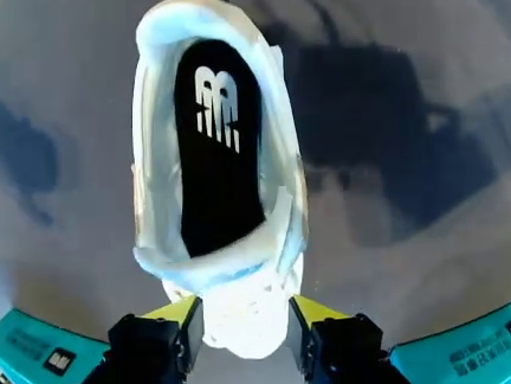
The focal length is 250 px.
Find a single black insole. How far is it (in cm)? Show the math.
Position in the image: (218, 159)
Endpoints: (179, 148), (258, 146)
Size in the image = sqrt((258 - 179)^2 + (148 - 146)^2) = 79 px
True size ≈ 5.6 cm
Distance = focal length * true size / size in the image = 250 * 5.6 / 79 = 17.7 cm
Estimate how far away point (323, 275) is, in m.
0.238
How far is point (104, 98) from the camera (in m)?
0.202
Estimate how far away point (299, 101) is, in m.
0.191
